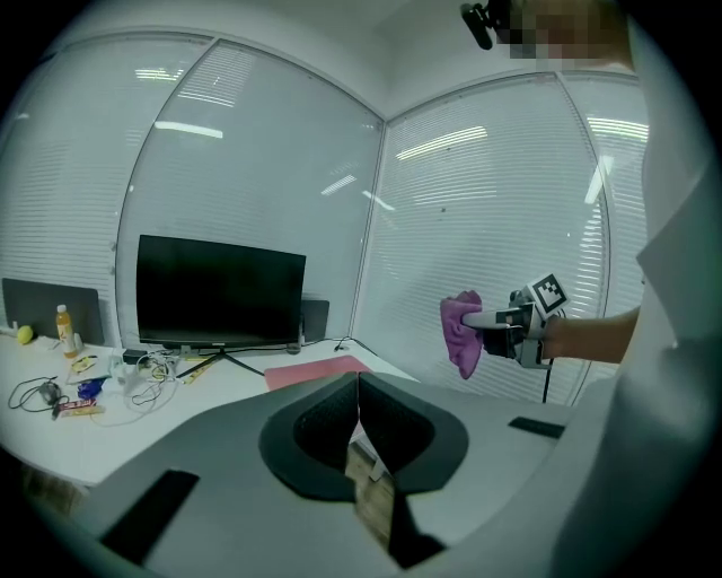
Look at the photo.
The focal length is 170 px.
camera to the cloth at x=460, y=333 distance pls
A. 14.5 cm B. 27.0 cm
B.

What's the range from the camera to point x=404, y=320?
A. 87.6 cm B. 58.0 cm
A.

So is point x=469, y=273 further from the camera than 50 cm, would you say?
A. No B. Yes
B.

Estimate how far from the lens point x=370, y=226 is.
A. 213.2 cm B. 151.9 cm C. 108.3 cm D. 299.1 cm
C.

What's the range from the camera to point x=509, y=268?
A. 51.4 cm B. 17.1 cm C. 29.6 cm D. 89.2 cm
A.

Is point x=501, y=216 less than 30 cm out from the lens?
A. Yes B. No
B.

